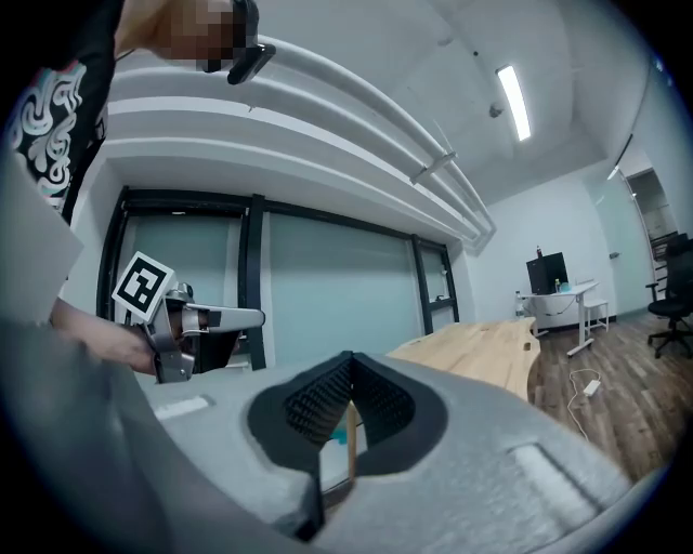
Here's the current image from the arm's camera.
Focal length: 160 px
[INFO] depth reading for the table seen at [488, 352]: 603 mm
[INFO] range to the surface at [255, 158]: 719 mm
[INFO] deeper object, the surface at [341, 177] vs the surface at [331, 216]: the surface at [331, 216]
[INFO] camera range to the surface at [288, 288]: 1064 mm
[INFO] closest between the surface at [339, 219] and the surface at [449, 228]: the surface at [339, 219]
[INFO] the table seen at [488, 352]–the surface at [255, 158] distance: 1557 mm
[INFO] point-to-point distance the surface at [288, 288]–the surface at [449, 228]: 2209 mm
